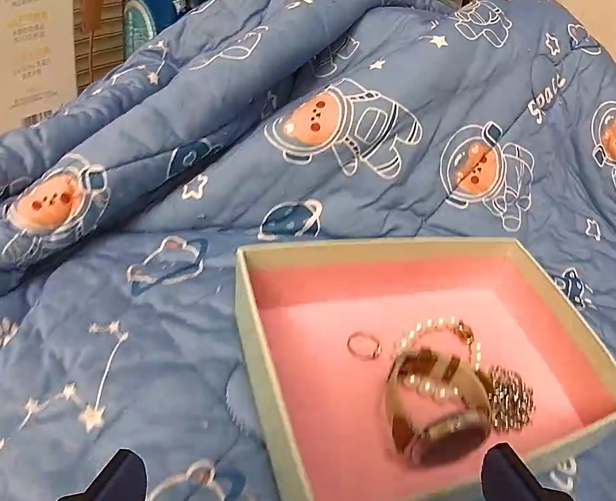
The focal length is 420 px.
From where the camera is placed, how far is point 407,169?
1.055 feet

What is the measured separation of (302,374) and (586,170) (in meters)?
0.367

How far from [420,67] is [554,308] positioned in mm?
203

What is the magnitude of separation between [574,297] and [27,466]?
1.373ft

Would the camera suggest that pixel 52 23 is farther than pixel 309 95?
Yes

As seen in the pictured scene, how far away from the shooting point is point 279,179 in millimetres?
311

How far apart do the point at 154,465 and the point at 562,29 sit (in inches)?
19.62

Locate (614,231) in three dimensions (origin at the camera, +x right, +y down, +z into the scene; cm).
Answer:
(34.1, -3.9, 38.3)

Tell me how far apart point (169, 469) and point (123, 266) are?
0.146 metres

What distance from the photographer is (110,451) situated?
16.0 centimetres

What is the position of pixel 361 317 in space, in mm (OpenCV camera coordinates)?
(33, 41, 259)

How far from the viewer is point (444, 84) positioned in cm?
30.8

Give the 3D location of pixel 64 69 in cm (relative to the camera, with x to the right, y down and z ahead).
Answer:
(-29.1, -23.5, 42.1)

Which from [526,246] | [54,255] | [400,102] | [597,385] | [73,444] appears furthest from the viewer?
[526,246]

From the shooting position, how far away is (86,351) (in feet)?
0.659

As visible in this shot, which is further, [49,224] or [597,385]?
[49,224]

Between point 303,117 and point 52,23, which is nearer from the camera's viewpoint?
point 303,117

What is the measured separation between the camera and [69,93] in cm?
44.1

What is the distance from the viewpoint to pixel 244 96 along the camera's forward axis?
30.7 cm

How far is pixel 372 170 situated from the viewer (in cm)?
31.7

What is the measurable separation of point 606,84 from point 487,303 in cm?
29.2

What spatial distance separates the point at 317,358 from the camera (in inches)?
9.01

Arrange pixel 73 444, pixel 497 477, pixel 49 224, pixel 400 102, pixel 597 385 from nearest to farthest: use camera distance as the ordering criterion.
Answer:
pixel 497 477, pixel 73 444, pixel 597 385, pixel 49 224, pixel 400 102
